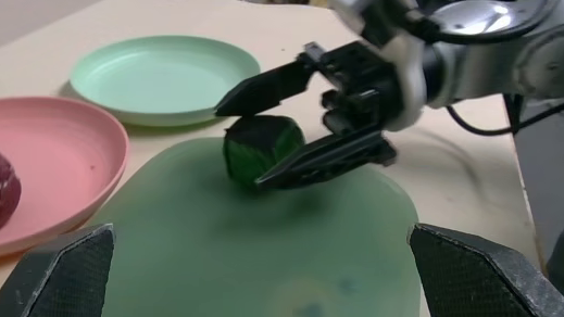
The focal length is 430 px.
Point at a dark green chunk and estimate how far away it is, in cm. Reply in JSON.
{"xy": [258, 151], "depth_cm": 28.2}
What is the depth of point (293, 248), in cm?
26.6
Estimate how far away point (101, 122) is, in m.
0.358
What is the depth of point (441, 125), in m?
0.396
